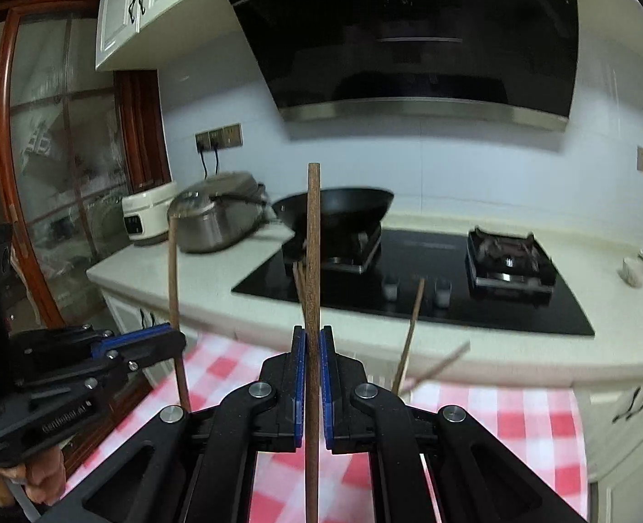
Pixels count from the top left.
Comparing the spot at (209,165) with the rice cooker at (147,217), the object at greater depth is the spot at (209,165).
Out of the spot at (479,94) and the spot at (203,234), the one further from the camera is the spot at (203,234).
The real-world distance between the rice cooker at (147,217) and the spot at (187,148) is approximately 41.1 cm.
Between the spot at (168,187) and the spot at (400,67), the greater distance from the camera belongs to the spot at (168,187).
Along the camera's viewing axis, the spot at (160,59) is 87.1 cm out.
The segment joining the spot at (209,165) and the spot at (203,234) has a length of 48.5 cm.
